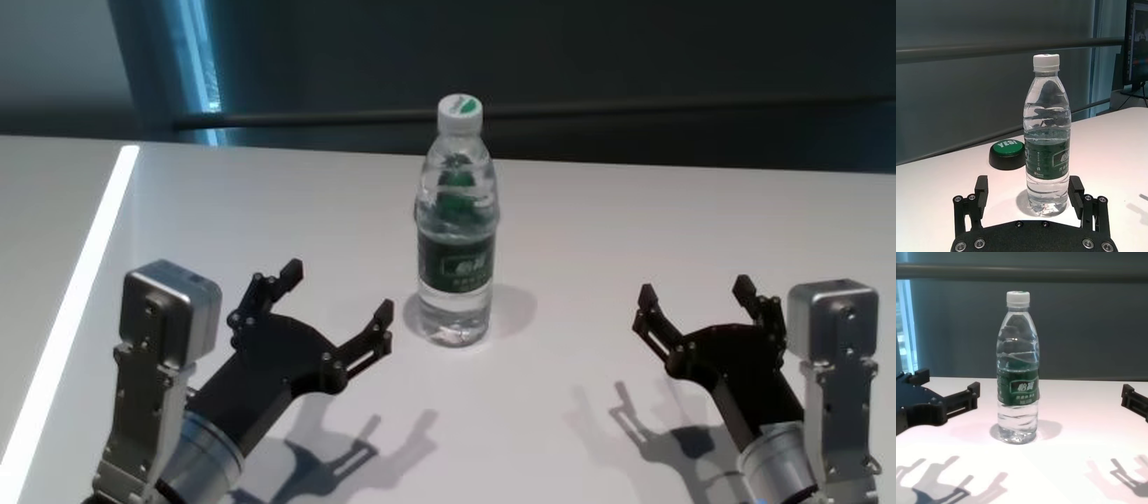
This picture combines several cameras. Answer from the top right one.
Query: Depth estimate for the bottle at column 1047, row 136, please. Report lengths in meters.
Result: 0.257 meters.
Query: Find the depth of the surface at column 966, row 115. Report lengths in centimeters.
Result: About 100.1 centimeters from the camera.
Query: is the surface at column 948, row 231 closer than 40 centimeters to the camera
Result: yep
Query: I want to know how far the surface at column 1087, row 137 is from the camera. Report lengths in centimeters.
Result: Close to 55.4 centimeters.
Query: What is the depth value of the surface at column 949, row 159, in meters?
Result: 0.473 meters or so.
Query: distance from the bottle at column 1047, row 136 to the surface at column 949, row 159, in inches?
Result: I get 11.8 inches.
